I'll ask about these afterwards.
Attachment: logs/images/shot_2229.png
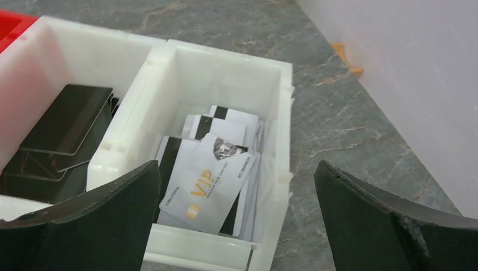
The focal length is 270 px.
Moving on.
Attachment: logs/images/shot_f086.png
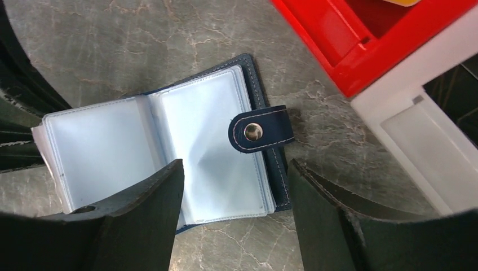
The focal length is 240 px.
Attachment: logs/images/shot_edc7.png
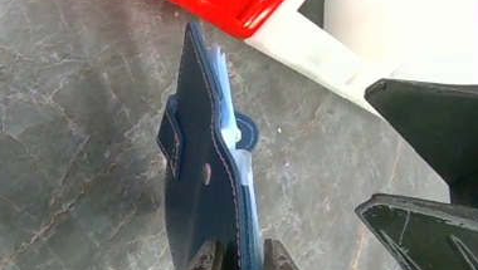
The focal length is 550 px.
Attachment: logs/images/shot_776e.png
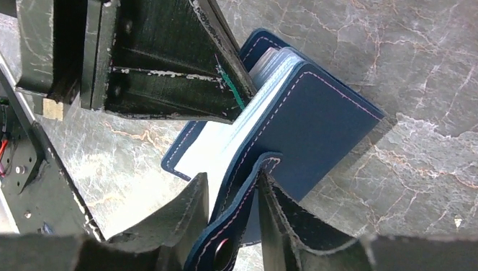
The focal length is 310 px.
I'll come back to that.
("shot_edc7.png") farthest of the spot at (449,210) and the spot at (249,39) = the spot at (249,39)
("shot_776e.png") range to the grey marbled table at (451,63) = 158 millimeters
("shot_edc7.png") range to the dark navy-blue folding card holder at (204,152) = 171 millimeters
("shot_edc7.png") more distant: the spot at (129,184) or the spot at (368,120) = the spot at (368,120)
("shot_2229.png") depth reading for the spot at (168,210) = 221 millimeters
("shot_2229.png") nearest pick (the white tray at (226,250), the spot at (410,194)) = the white tray at (226,250)
